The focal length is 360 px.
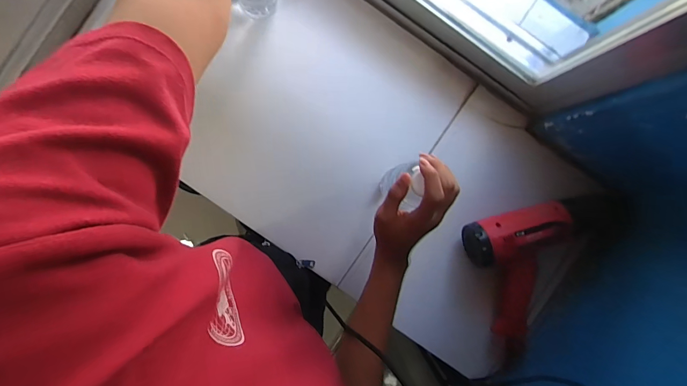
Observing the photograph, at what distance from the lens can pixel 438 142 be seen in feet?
1.970

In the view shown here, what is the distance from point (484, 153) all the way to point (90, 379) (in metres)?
0.581

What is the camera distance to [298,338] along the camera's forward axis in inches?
15.35

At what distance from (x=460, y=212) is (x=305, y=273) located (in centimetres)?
27.4

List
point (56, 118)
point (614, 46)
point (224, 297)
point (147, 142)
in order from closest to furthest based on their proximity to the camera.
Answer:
point (56, 118), point (147, 142), point (224, 297), point (614, 46)

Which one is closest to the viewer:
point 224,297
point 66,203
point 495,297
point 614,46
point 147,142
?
point 66,203

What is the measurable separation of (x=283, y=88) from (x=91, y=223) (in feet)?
1.624

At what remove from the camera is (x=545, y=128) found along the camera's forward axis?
1.884 ft

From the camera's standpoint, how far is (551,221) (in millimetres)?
533

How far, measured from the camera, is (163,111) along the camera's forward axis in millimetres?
204

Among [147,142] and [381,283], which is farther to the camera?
[381,283]

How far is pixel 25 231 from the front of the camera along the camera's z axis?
0.127m

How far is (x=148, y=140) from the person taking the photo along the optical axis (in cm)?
19.1

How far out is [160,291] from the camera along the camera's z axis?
0.598 feet

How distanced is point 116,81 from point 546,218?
552 mm

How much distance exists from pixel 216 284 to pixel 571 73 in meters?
0.483

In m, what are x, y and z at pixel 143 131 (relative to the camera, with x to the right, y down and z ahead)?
(-0.104, -0.032, 0.188)

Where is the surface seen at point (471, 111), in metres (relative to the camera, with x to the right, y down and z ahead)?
(0.212, -0.135, 0.597)

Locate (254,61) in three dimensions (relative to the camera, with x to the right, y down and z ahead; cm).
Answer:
(-14.7, -21.7, 59.5)

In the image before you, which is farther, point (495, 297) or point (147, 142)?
point (495, 297)

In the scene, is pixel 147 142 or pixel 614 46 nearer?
pixel 147 142

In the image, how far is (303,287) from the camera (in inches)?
22.94

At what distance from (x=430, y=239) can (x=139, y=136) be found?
0.518 metres
